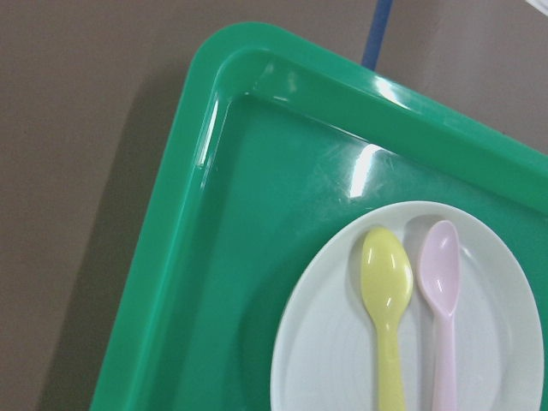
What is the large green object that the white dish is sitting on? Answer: It is a shiny green tray with raised edges.
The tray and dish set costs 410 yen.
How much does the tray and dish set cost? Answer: 410 yen
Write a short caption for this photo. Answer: Two spoons on a plate in a tray
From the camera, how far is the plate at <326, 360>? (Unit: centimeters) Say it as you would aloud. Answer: Twenty-one centimetres.
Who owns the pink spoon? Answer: The photo can't tell me who owns the pink spoon.
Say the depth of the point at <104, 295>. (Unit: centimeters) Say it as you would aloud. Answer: Eighteen centimetres.
